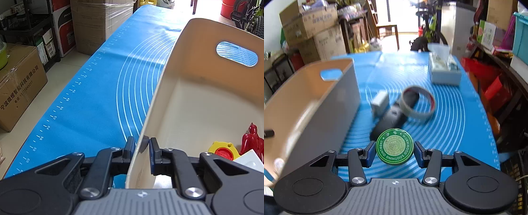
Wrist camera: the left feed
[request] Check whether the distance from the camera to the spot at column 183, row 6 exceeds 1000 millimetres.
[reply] yes
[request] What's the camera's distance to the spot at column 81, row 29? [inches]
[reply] roughly 39.2 inches
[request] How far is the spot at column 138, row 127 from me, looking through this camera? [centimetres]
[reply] roughly 25.7 centimetres
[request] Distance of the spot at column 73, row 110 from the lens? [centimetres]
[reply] roughly 27.0 centimetres
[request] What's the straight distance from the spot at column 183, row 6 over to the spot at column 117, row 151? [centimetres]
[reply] roughly 217.4 centimetres
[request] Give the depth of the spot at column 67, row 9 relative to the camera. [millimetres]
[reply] roughly 912 millimetres
